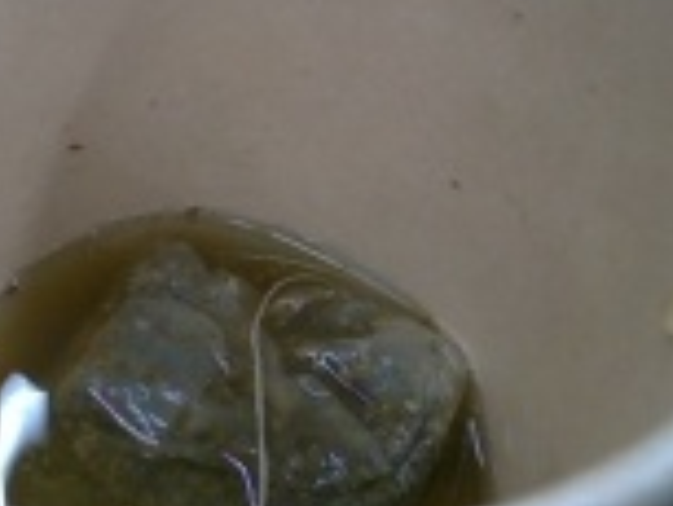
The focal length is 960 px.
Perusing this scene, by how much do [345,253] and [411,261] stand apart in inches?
0.49

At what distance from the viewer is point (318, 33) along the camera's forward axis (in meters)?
0.118

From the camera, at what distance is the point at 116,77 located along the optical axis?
0.402 feet

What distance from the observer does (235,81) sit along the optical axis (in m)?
0.129

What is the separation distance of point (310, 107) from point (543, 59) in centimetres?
4.1

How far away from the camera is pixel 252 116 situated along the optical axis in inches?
5.33

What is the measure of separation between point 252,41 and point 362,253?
0.128 ft

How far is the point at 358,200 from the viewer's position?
0.142 metres

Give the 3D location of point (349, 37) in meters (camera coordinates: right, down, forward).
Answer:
(0.001, -0.026, 0.117)

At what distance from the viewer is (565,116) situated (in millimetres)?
99

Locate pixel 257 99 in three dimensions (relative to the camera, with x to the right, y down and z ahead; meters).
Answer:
(-0.011, -0.021, 0.132)

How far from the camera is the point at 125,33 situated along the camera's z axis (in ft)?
0.380

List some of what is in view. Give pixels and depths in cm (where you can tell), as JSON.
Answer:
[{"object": "wet tea bag", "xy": [252, 393]}, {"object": "paper cup", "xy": [252, 72], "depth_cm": 12.7}]

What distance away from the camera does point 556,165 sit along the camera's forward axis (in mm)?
103
